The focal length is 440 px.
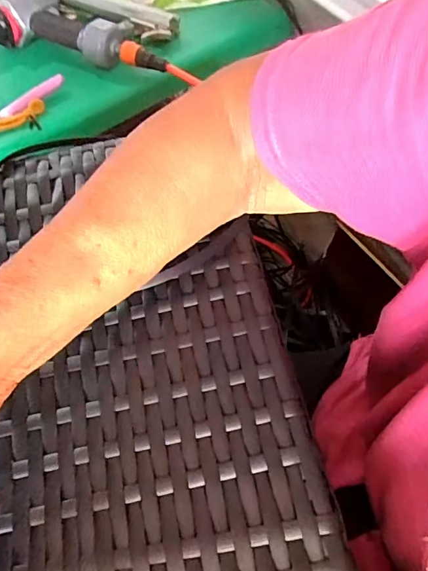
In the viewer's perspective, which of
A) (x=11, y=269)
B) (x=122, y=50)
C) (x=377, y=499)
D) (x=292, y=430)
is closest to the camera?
(x=11, y=269)

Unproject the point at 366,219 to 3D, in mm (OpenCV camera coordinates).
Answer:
(89, -38, 264)

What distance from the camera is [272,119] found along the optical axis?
0.235 metres

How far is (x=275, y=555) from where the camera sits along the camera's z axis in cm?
22.1

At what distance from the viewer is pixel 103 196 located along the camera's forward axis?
0.220m

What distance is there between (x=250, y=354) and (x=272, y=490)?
77 mm

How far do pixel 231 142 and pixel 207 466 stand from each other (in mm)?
182

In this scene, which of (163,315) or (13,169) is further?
(13,169)

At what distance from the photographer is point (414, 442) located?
253 mm

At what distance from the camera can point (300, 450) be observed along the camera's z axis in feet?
0.804

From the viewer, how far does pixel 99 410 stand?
0.259 m

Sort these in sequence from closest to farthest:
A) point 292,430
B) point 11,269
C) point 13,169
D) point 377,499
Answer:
point 11,269, point 292,430, point 377,499, point 13,169

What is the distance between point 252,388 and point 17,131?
459 mm

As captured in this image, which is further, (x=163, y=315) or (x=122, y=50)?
(x=122, y=50)

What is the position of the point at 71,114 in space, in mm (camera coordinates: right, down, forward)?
(-188, -226, 577)

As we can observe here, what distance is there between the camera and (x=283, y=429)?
0.250 m

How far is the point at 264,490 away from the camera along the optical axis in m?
0.236

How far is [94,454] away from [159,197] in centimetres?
15.0

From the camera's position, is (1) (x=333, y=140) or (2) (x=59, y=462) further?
(2) (x=59, y=462)

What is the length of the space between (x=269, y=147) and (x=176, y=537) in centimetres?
21.2

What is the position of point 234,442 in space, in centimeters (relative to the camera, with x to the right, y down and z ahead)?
(1.2, 8.9, 24.8)

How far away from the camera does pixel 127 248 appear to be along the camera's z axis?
226 millimetres

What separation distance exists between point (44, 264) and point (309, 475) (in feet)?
0.579
